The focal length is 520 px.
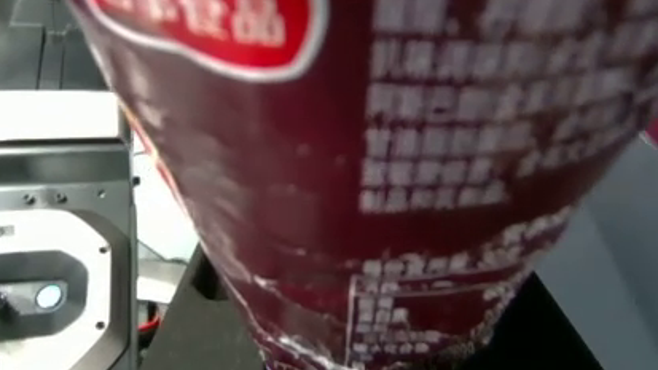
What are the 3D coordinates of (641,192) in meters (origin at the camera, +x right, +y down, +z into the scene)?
(0.170, 0.004, 0.295)

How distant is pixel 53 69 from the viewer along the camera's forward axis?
0.44m

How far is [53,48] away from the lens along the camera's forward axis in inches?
17.64

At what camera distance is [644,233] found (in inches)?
11.18

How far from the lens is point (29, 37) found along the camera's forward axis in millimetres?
448

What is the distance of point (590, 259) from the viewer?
10.72 inches

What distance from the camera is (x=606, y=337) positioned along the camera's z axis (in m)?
0.25

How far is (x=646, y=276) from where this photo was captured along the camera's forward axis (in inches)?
10.73

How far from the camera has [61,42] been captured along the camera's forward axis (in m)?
0.45

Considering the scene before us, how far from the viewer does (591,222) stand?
282 millimetres
